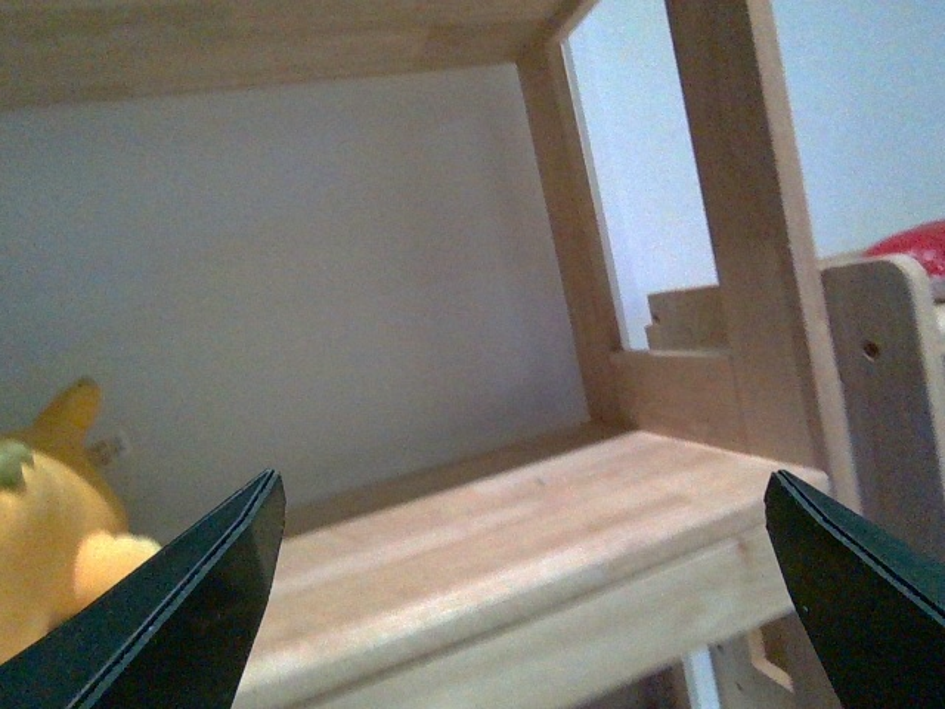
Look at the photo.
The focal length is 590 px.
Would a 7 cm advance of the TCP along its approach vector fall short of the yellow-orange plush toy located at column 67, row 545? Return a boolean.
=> true
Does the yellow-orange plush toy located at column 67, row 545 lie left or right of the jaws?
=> Hmm, left.
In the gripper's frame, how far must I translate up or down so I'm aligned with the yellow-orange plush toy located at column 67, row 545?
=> Go 14.4 cm down.
